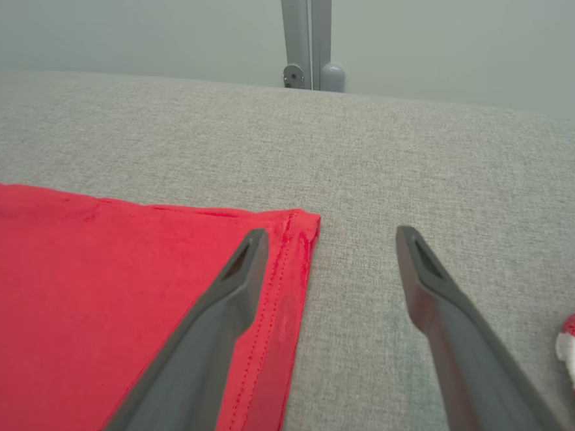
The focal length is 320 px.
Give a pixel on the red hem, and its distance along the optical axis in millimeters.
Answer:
[67, 290], 161 millimeters

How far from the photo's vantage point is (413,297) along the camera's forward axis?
84 mm

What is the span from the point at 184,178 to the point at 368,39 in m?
0.414

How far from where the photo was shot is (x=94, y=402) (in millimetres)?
131

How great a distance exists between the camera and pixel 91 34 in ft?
1.934

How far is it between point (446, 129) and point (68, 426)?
0.266m

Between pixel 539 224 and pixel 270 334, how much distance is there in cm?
15.8

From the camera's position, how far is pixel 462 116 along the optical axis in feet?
0.779

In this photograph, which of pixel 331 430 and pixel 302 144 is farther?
pixel 302 144

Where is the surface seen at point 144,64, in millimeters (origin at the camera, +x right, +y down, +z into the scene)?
(-263, -279, 610)

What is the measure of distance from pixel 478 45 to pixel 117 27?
0.590 meters

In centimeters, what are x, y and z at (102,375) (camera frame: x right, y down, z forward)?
(-7.5, 6.5, 13.7)

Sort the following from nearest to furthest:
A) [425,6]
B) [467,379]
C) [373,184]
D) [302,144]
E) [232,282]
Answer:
[467,379] → [232,282] → [373,184] → [302,144] → [425,6]

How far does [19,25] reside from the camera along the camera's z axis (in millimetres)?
611

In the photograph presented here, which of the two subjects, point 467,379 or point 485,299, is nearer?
point 467,379

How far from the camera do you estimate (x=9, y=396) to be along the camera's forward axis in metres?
0.135

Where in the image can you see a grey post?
(305, 30)

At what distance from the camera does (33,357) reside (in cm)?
14.3

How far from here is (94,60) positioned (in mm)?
632
